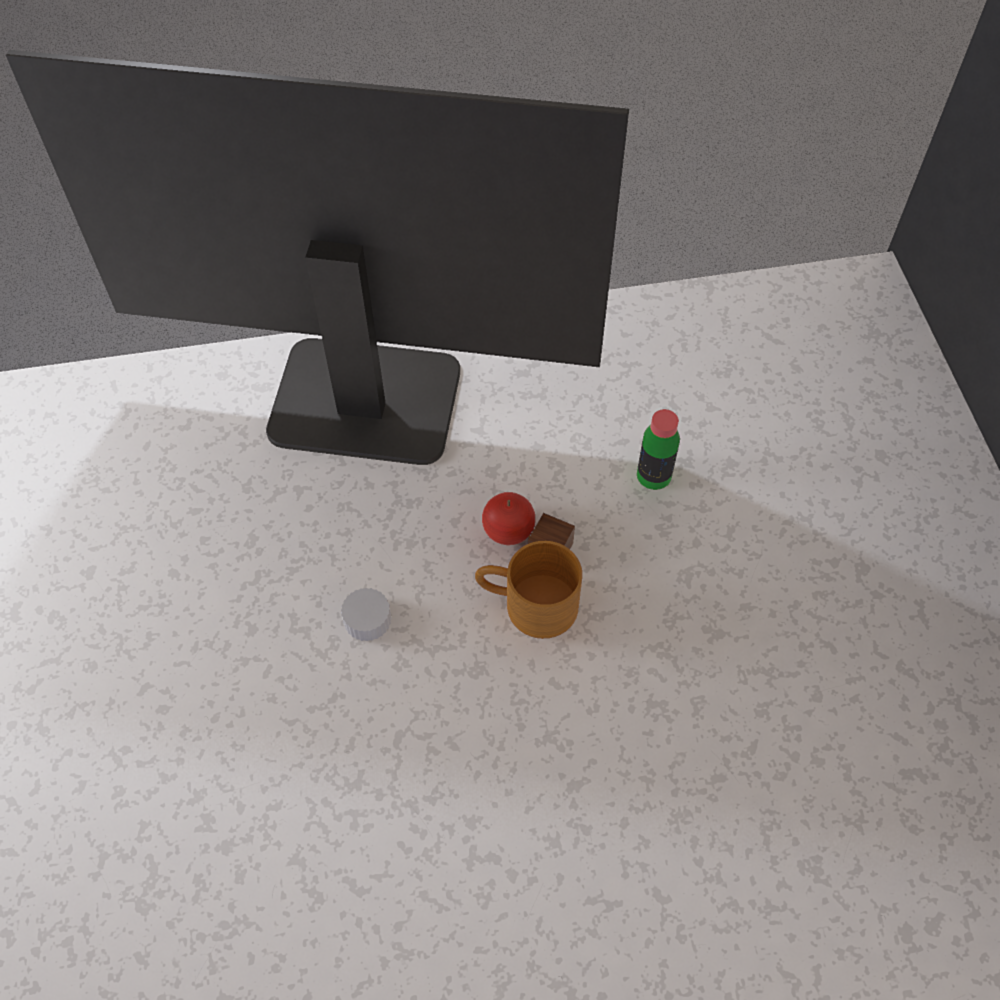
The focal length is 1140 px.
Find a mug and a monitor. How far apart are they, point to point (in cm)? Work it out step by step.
Mug: at (539, 583), depth ≈ 128.4 cm
Monitor: at (341, 228), depth ≈ 116.8 cm
Difference across the image ≈ 42.4 cm
Depth difference = 128.4 − 116.8 = 11.6 cm
Straight-line distance = √(difference across the image² + depth difference²) = √(42.4² + 11.6²) = 44.0 cm
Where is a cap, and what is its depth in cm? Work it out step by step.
Location: (366, 614)
Edges: (358, 590), (374, 638)
Size in pixels = √((374 − 358)² + (638 − 590)²) = 51 px
True size ≈ 5.7 cm
Depth = focal length × true size / size in pixels = 1140 × 5.7 / 51 = 127.4 cm
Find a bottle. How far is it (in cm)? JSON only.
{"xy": [659, 450], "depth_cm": 128.8}
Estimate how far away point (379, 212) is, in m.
1.141
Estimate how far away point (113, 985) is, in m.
1.066
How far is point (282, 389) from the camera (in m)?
1.423
